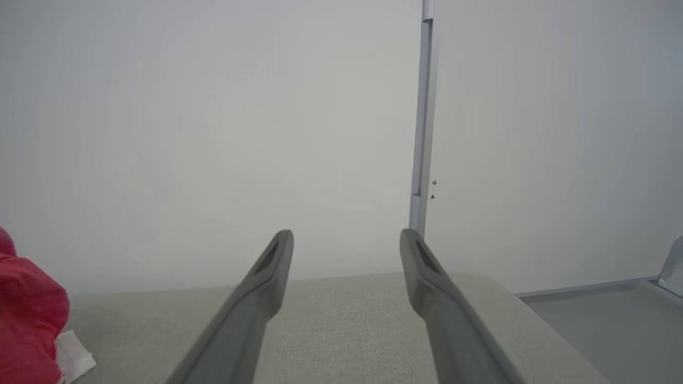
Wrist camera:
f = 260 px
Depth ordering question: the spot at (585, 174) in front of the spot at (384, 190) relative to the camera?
Nope
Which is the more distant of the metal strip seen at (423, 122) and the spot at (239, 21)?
The metal strip seen at (423, 122)
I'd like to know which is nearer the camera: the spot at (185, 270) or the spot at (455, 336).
The spot at (455, 336)
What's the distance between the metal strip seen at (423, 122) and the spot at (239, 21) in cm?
Roughly 44.9 centimeters
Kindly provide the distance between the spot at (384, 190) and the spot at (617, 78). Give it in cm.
Roughly 72.3 centimeters
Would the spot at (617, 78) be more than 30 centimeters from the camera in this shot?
Yep
